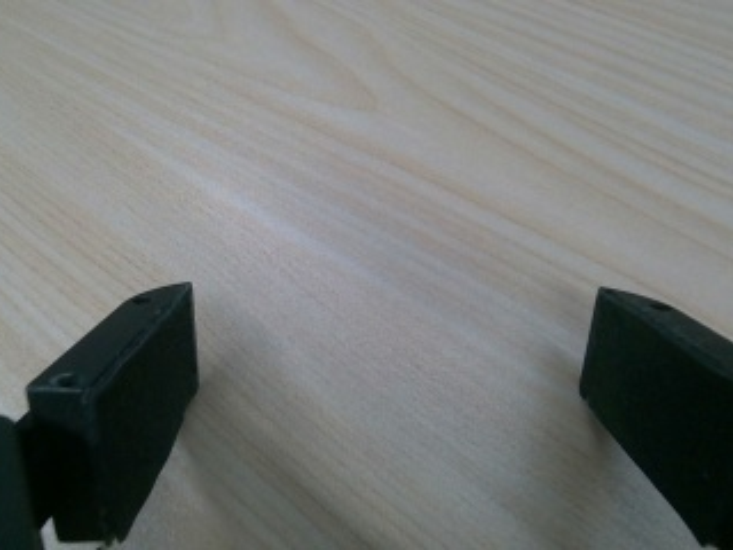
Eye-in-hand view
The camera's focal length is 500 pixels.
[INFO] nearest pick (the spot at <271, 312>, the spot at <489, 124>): the spot at <271, 312>
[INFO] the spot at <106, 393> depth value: 2.3 inches
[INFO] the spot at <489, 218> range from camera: 4.9 inches
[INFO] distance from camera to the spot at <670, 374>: 2.8 inches
